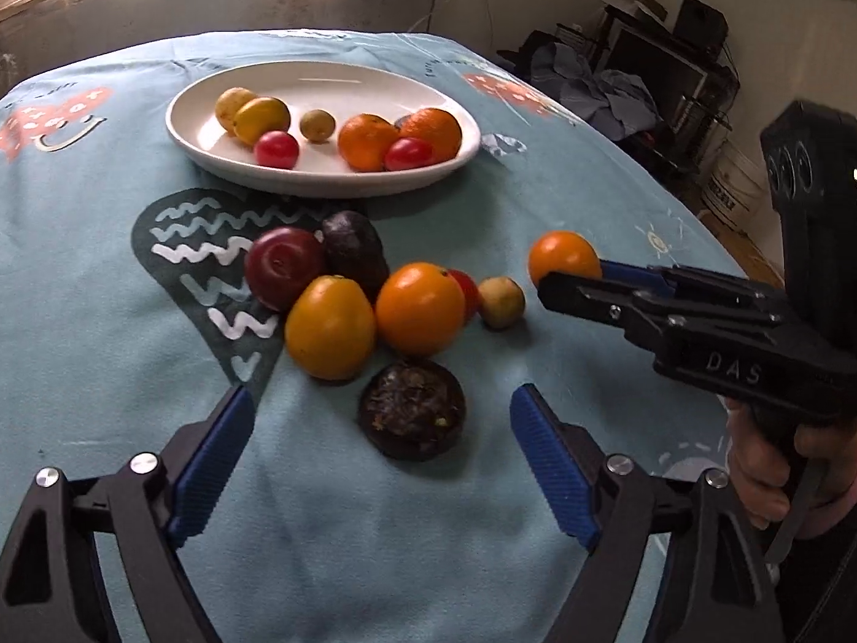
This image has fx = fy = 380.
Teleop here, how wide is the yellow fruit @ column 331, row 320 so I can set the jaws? 35 millimeters
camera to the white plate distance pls 351 millimeters
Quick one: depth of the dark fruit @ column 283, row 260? 157 millimeters
